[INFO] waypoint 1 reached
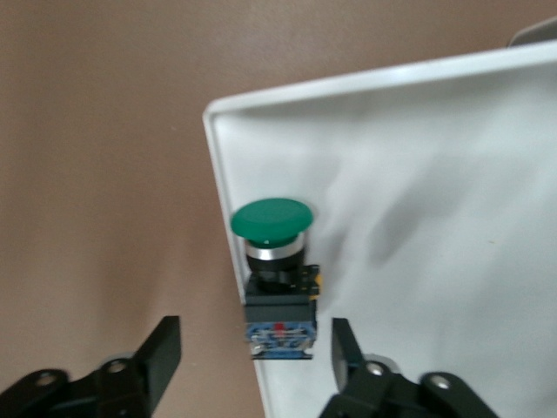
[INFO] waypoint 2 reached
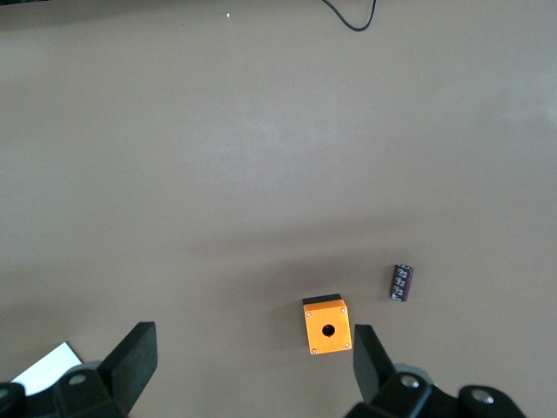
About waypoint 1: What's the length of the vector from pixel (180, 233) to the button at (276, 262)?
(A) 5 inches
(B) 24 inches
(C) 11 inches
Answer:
(A) 5 inches
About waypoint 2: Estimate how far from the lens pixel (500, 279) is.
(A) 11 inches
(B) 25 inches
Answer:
(B) 25 inches
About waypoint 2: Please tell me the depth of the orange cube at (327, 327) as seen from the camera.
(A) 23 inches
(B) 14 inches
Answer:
(A) 23 inches
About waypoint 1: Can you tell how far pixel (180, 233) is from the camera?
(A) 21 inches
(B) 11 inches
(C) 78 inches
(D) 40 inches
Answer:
(B) 11 inches
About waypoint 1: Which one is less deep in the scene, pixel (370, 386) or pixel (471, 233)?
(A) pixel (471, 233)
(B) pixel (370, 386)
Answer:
(B) pixel (370, 386)
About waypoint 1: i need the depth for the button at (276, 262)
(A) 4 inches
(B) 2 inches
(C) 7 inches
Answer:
(C) 7 inches
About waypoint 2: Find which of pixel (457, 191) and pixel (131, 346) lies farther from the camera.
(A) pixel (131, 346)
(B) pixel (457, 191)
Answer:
(B) pixel (457, 191)
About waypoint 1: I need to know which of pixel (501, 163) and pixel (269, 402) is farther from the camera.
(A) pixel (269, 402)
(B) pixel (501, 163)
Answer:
(A) pixel (269, 402)
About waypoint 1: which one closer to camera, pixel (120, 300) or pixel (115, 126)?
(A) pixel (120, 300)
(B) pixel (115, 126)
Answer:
(B) pixel (115, 126)
